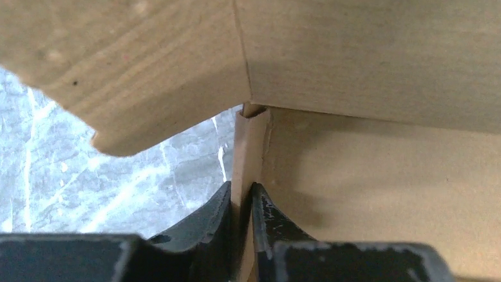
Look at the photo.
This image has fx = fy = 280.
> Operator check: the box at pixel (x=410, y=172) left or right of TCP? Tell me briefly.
Right, I think.
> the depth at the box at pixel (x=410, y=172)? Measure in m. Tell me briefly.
The box at pixel (x=410, y=172) sits about 0.18 m away.
